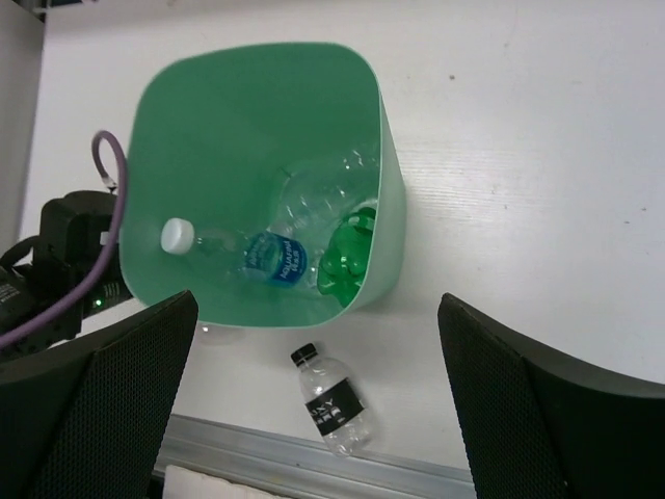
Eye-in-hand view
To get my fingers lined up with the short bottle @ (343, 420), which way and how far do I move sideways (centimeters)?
1.8 centimeters right, more or less.
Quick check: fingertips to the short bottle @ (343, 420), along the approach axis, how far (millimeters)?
Approximately 65 millimeters.
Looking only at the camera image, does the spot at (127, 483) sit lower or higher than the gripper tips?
In the camera image, the spot at (127, 483) appears lower than the gripper tips.
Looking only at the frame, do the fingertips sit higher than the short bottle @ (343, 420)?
Yes.
